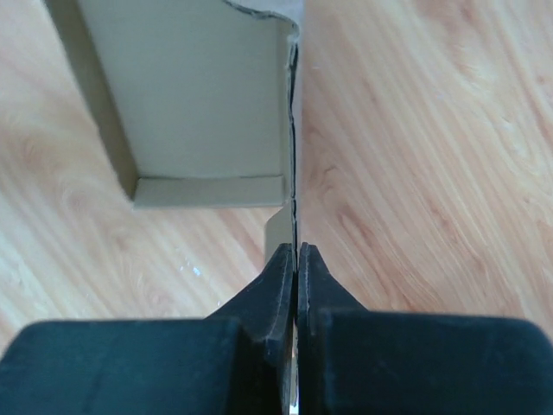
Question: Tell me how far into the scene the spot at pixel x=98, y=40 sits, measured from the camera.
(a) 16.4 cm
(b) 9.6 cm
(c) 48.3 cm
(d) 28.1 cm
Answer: d

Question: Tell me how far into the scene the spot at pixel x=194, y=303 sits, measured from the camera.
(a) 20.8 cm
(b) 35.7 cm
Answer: b

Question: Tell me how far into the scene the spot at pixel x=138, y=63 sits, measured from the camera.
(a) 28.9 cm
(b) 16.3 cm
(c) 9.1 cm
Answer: a

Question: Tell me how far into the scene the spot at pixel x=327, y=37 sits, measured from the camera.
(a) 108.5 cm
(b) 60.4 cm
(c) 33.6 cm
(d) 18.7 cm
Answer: c

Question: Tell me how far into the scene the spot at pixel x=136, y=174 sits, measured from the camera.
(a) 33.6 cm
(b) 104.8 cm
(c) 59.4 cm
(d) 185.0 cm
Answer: a

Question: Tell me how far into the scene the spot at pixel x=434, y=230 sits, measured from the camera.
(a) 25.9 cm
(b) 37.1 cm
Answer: b

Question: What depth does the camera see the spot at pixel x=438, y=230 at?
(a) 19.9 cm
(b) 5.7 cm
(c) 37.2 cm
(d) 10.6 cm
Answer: c

